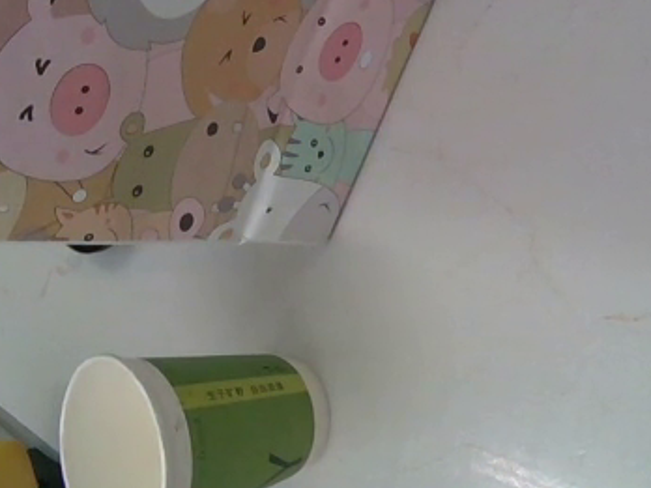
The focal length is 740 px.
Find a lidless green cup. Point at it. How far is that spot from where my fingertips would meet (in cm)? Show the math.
Where the fingertips would meet: pixel (397, 479), depth ≈ 9.4 cm
Lidless green cup: pixel (169, 440), depth ≈ 29.9 cm
Ahead = object depth − fingertip depth = 29.9 − 9.4 = 20.5 cm
Right of the fingertips ≈ -9.0 cm
Down from the fingertips ≈ 5.7 cm
Straight-line distance = √(ahead² + right² + down²) = √(20.5² + (-9.0)² + 5.7²) = 23.1 cm
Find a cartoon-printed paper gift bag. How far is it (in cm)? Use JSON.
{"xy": [105, 6], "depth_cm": 23.8}
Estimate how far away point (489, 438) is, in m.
0.324
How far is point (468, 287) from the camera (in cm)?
33.4
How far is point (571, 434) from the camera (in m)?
0.299
